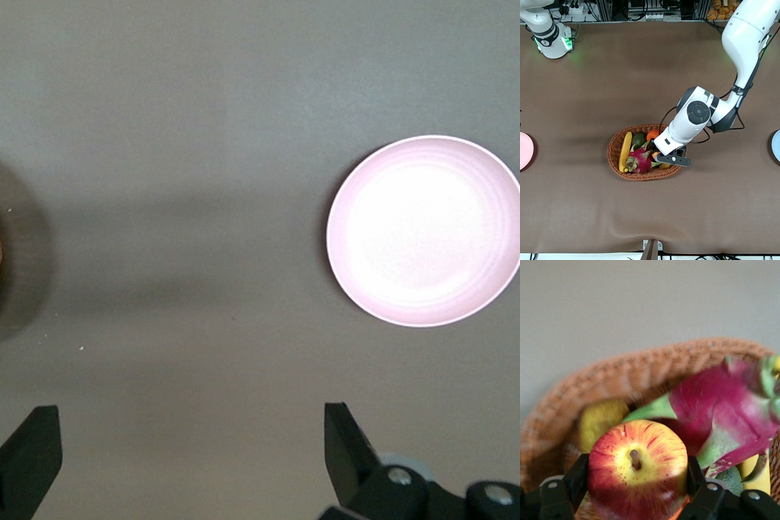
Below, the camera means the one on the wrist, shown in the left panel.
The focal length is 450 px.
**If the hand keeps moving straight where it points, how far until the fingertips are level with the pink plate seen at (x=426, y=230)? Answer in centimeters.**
Around 31 cm

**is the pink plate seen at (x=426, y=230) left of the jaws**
No

